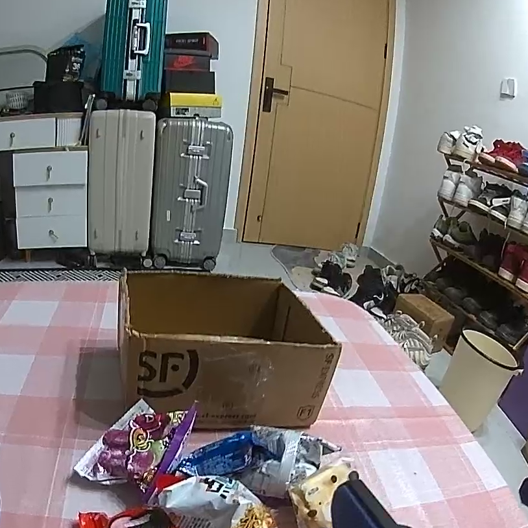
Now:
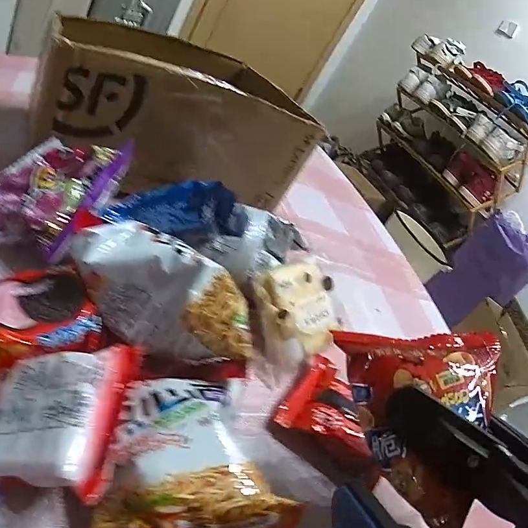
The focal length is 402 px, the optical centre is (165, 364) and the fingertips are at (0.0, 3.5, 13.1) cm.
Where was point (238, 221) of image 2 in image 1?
[278, 446]
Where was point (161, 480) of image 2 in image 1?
out of view
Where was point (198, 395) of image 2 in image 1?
out of view
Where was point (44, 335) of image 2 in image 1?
out of view
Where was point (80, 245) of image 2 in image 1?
[162, 498]
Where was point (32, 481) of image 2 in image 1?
out of view
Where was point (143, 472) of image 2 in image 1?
out of view
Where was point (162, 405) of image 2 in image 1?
out of view
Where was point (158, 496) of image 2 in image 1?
out of view
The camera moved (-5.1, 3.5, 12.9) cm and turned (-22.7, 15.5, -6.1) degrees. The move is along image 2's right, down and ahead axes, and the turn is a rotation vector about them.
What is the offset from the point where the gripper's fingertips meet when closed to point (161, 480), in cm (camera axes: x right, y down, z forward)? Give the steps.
Same point in image 1: out of view, so can't triangulate
Depth by eye ≈ 15.8 cm
Right of the camera = (x − centre x) × depth / focal length = (161 − 165) × 15.8 / 402 = -0.2 cm
Down from the camera = (y − centre y) × depth / focal length = (480 − 364) × 15.8 / 402 = 4.6 cm
Offset = (right, down, depth) − fingertips = (-0.2, 4.6, 15.8) − (0.0, 3.5, 13.1) = (-0.2, 1.1, 2.7) cm
If I closed now, would that point be between the fingertips? no
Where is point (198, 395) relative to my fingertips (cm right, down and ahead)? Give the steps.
Same point in image 1: out of view, so can't triangulate
Depth by eye ≈ 18.4 cm
Right of the camera = (x − centre x) × depth / focal length = (198 − 165) × 18.4 / 402 = 1.5 cm
Down from the camera = (y − centre y) × depth / focal length = (395 − 364) × 18.4 / 402 = 1.4 cm
Offset = (right, down, depth) − fingertips = (1.5, 1.4, 18.4) − (0.0, 3.5, 13.1) = (1.5, -2.1, 5.3) cm
If I closed now, would that point be between the fingertips? no
